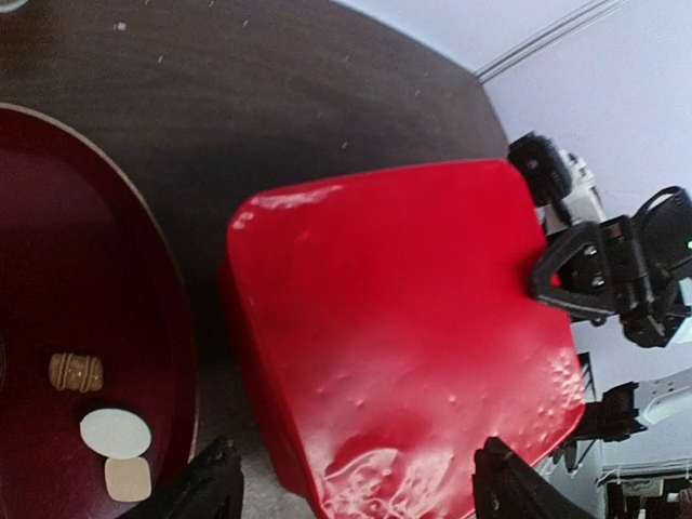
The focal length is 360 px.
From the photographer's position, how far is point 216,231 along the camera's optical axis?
246mm

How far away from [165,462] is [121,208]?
0.513 ft

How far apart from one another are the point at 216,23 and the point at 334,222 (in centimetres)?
30.1

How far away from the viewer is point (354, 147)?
369 mm

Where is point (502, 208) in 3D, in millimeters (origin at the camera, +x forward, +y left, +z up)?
(197, -85, 36)

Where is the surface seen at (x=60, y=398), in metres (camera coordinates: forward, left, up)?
(0.148, 0.164, -0.071)

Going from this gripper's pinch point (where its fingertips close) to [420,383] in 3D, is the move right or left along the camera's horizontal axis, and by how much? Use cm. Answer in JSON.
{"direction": "right", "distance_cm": 2.7}

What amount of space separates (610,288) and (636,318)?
0.12 metres

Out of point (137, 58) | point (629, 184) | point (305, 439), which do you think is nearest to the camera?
point (305, 439)

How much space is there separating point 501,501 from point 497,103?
916 mm

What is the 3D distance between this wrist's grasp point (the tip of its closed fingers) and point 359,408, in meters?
0.05

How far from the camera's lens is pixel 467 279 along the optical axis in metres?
0.18

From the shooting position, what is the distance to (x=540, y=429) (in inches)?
6.89

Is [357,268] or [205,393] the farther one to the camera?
[205,393]

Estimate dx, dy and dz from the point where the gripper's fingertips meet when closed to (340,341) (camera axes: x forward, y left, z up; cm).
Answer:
(5.1, 0.7, 2.5)

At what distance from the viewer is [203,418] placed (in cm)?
20.4

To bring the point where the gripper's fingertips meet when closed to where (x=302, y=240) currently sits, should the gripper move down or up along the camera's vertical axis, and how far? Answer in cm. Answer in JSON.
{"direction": "up", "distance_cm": 6.5}

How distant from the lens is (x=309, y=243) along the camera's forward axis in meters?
0.15

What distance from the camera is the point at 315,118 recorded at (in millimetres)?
344

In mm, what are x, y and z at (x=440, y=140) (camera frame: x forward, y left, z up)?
(500, -125, 191)

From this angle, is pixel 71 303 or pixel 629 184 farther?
pixel 629 184

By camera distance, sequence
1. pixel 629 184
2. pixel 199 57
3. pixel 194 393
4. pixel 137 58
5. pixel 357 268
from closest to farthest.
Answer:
1. pixel 357 268
2. pixel 194 393
3. pixel 137 58
4. pixel 199 57
5. pixel 629 184

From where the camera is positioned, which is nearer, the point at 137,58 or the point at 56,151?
the point at 56,151

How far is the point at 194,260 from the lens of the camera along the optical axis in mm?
230

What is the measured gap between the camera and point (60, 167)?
176 mm

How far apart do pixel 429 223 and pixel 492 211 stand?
0.149 ft

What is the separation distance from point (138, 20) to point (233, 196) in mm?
203
